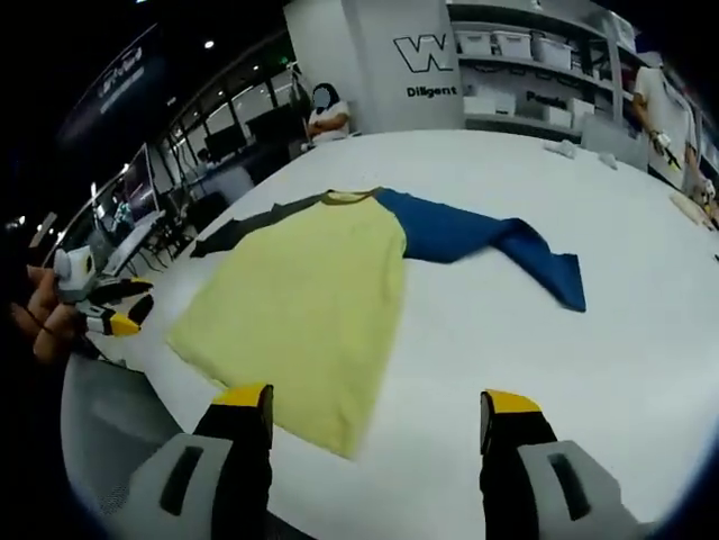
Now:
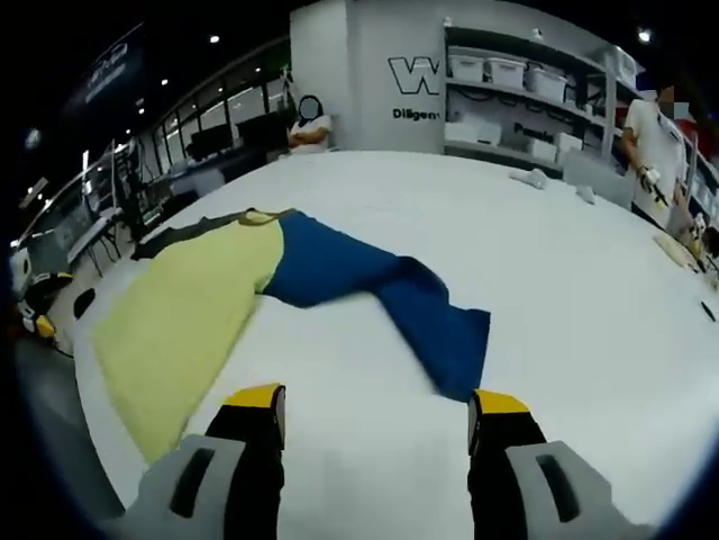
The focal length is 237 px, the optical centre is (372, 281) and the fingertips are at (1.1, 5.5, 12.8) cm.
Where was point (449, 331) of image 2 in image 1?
[558, 269]
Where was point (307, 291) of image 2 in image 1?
[448, 250]
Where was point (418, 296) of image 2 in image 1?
[529, 247]
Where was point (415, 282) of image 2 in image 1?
[524, 237]
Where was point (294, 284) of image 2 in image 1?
[432, 246]
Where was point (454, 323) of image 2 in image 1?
[558, 264]
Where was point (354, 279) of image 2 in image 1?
[482, 237]
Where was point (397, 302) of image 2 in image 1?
[517, 252]
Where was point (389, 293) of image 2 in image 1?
[508, 246]
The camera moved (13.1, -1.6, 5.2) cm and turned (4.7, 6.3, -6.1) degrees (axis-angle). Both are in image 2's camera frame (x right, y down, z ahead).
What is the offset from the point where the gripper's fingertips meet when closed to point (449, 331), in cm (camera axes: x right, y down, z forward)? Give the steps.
In image 1: (558, 269)
Lens distortion: too large to triangulate
Estimated depth ≈ 19.1 cm
Right of the camera ≈ 6.6 cm
Down from the camera ≈ 4.2 cm
From the fingertips = (right, down, depth) − fingertips = (6.6, 4.2, 19.1) − (1.1, 5.5, 12.8) = (5.5, -1.3, 6.3) cm
If I closed now, would that point be between the fingertips? no
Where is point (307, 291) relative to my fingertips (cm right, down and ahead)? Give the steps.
In image 1: (448, 250)
Lens distortion: small
Corrected for the turn = (448, 250) rotated by (-4.7, -6.3, 6.1) degrees = (422, 277)
Shift in x = 422 − 307 = 115 px
Pixels from centre = 422 − 372 = 50 px
Depth = (focal length × move right − pixels from centre × move ahead) / shift = (237 × 13.1 − 50 × 5.2) / 115 = (3104.7 − 260) / 115 = 2844.7 / 115 = 24.7 cm
Right of the camera = (x − centre x) × depth / focal length = (307 − 372) × 24.7 / 237 = -6.8 cm
Down from the camera = (y − centre y) × depth / focal length = (291 − 281) × 24.7 / 237 = 1.0 cm
From the fingertips = (right, down, depth) − fingertips = (-6.8, 1.0, 24.7) − (1.1, 5.5, 12.8) = (-7.9, -4.5, 11.9) cm
If I closed now, would that point be between the fingertips? no
